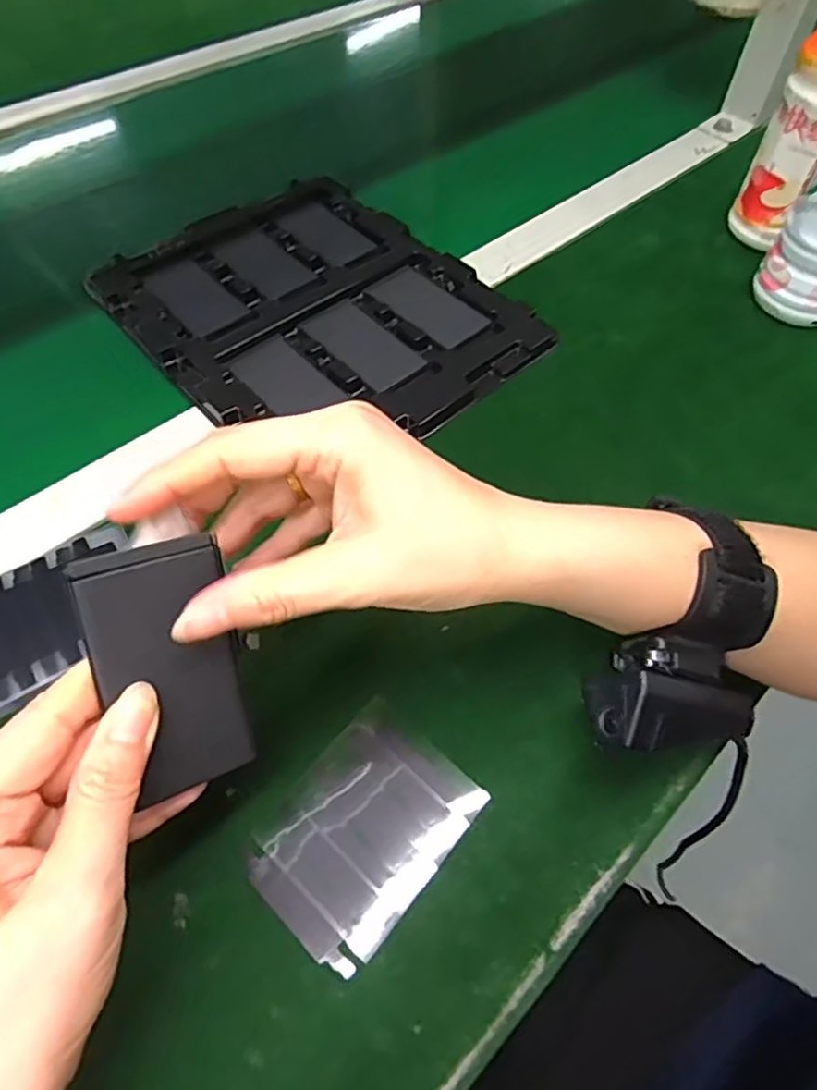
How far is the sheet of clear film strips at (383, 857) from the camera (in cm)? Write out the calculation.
Edges: (430, 744), (289, 932)
Physical size ≈ 9.9 cm
Size in the image = √((430 - 289)² + (932 - 744)²) = 235 px
Focal length ≈ 650 px
Distance from the camera = focal length × physical size / size in the image = 650 × 9.9 / 235 = 27.4 cm
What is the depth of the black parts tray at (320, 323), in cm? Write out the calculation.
Edges: (104, 311), (534, 311)
Physical size ≈ 30.4 cm
Size in the image = 534 - 104 = 430 px
Distance from the camera = focal length × physical size / size in the image = 650 × 30.4 / 430 = 46.0 cm
